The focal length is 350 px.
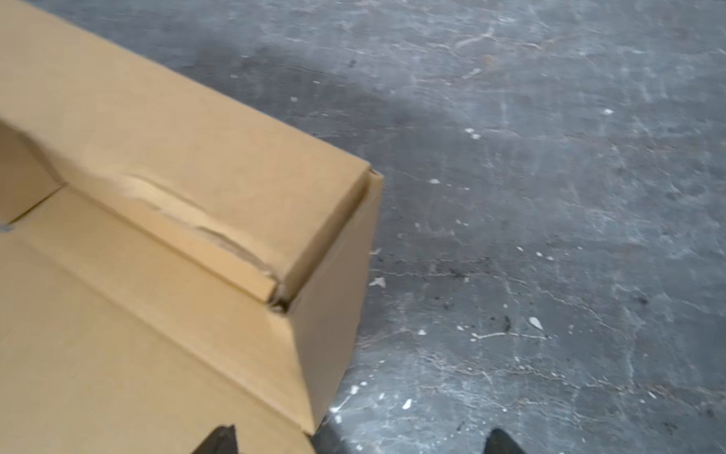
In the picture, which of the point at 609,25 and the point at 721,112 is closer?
the point at 721,112

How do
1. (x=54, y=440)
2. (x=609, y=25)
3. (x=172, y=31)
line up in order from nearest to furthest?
(x=54, y=440) → (x=609, y=25) → (x=172, y=31)

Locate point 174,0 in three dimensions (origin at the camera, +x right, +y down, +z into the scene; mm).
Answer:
(-211, -234, 403)

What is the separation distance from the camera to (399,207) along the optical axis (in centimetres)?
27.9

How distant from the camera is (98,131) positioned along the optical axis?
0.366 feet

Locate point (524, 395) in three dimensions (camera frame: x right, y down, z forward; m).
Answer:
(0.103, 0.101, 0.221)

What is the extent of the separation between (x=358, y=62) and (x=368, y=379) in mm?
261

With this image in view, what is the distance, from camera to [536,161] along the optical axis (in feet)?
0.917

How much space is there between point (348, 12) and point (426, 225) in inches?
9.00

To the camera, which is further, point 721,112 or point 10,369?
point 721,112

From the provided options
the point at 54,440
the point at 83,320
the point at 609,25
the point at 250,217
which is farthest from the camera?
the point at 609,25

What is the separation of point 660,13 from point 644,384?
29.8 centimetres

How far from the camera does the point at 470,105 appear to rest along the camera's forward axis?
305 millimetres

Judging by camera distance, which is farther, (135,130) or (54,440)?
(54,440)

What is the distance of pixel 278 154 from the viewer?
10.9 centimetres

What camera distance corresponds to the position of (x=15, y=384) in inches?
8.54

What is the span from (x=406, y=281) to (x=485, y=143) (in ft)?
0.415

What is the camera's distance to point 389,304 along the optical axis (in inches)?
9.93

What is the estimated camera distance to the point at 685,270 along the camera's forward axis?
237 mm

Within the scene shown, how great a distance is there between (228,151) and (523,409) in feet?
0.727

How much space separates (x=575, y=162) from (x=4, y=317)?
16.70 inches

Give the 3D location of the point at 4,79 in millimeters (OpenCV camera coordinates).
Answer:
(-123, -47, 122)

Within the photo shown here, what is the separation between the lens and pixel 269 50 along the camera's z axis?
14.03 inches
